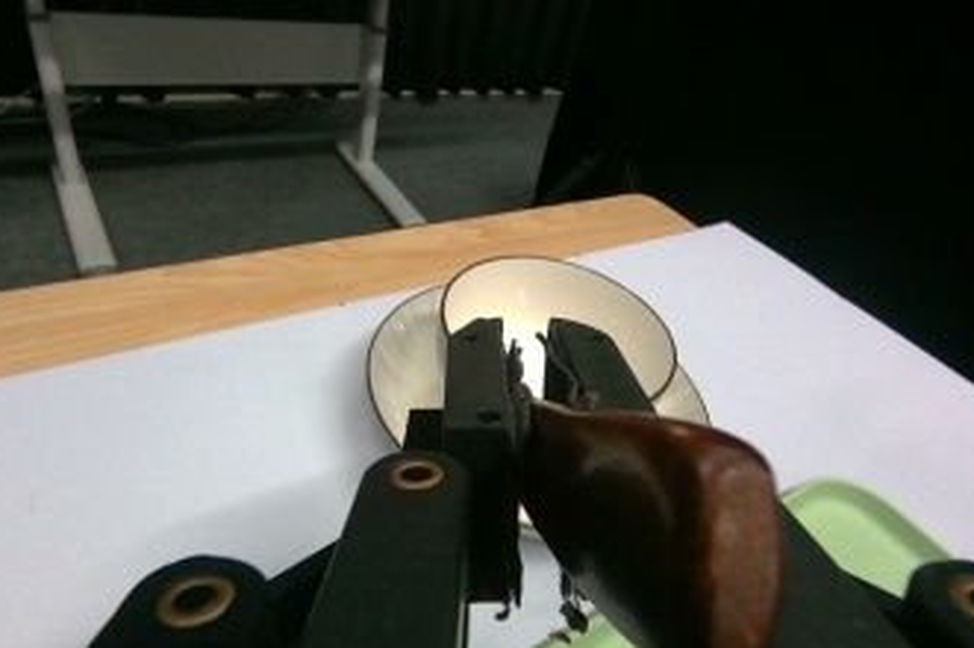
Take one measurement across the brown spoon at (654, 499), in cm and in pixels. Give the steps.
Real size ~ 2.2 cm
Opposite edges: (637, 645), (664, 420)
Apparent size = sqrt((664 - 637)**2 + (645 - 420)**2) = 227 px
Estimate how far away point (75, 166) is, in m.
1.46
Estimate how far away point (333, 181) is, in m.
1.82
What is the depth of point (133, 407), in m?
0.31
